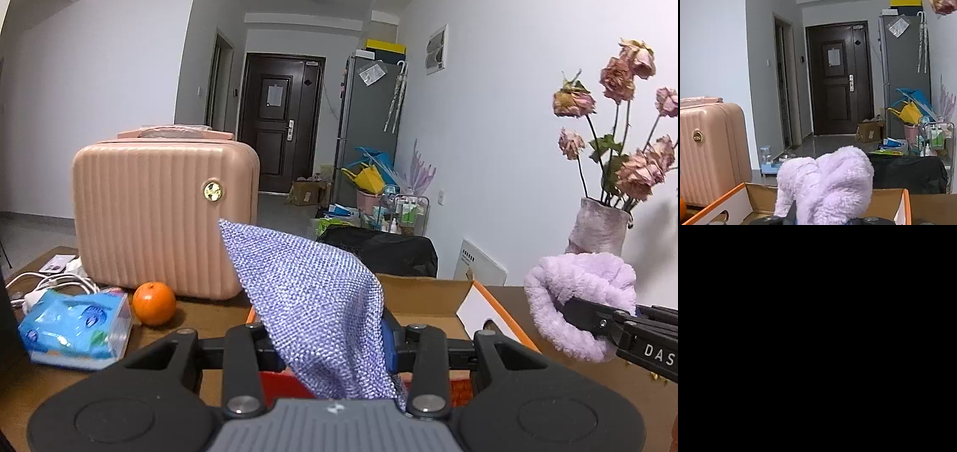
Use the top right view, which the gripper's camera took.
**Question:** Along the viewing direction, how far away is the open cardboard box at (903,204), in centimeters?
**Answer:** 37.4cm.

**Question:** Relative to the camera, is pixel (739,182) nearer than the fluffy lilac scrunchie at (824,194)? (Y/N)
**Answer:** N.

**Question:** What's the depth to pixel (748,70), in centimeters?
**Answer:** 278.9cm.

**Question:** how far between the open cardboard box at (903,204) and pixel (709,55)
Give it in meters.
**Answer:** 3.008m.

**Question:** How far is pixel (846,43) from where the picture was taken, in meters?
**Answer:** 4.719m.

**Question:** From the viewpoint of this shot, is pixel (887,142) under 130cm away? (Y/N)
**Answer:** N.

